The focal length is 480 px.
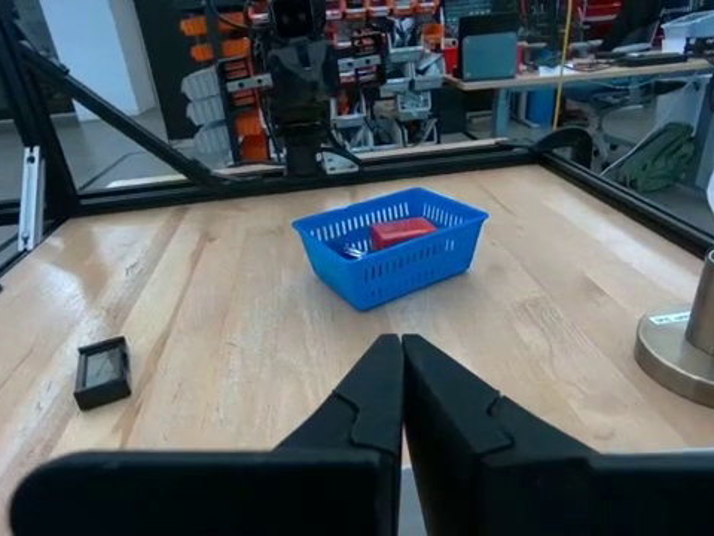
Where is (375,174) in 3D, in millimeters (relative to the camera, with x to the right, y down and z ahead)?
(28, -139, 726)

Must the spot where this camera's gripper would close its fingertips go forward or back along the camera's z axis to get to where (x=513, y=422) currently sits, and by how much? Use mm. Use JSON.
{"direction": "back", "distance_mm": 44}

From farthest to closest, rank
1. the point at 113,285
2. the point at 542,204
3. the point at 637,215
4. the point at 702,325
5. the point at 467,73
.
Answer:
the point at 467,73 → the point at 542,204 → the point at 637,215 → the point at 113,285 → the point at 702,325

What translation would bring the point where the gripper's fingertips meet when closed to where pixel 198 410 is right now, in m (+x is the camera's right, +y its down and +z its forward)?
(-0.116, 0.076, 0.213)

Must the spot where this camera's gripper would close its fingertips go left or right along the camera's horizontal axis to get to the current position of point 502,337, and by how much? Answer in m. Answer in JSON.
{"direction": "right", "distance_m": 0.101}

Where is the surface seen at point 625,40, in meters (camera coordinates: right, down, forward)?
(1.587, -1.341, 2.858)

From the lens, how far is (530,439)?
60mm

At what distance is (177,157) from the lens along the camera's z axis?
688 mm

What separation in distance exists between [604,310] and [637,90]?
3168 mm

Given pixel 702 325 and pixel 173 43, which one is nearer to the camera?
pixel 702 325

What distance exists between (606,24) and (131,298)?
3.814 metres

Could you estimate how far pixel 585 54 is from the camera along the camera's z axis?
8.709ft

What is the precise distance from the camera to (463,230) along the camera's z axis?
1.390ft

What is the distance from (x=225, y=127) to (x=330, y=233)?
219.3 centimetres

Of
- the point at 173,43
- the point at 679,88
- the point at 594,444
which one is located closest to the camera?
the point at 594,444

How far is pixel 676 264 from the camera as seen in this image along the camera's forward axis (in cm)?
44.2

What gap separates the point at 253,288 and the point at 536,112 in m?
3.371

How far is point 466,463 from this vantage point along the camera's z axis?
0.198ft

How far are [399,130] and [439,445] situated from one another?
2.222 m

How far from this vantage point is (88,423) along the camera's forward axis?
31.8 centimetres

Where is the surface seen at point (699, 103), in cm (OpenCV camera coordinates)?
(175.6, -84.2, 247.7)

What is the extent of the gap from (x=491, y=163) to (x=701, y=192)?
2393 millimetres

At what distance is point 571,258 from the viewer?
0.470m

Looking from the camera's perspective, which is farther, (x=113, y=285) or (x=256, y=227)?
(x=256, y=227)

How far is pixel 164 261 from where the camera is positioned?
1.771ft

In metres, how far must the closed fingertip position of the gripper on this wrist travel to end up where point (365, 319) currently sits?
0.296

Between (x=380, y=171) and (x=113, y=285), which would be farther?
(x=380, y=171)
